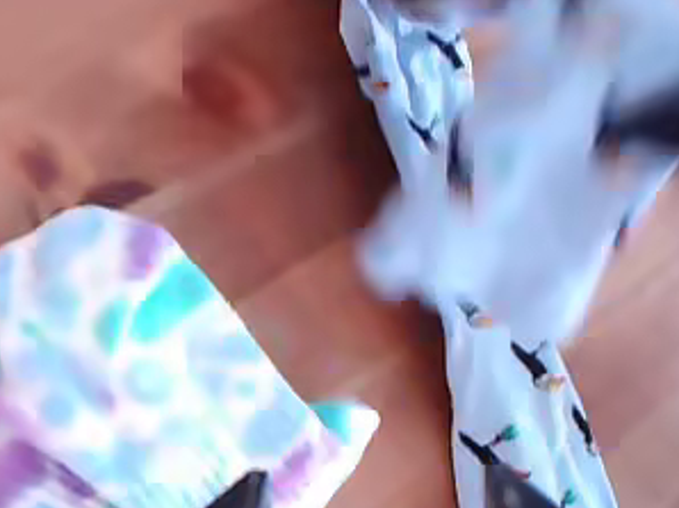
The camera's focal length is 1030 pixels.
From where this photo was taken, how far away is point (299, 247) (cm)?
Around 37.1 cm

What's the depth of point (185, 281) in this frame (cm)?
Around 28.9 cm

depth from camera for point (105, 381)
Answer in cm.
Around 27.8 cm

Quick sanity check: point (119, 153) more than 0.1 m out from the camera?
Yes

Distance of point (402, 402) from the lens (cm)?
Around 38.5 cm

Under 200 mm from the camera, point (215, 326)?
No

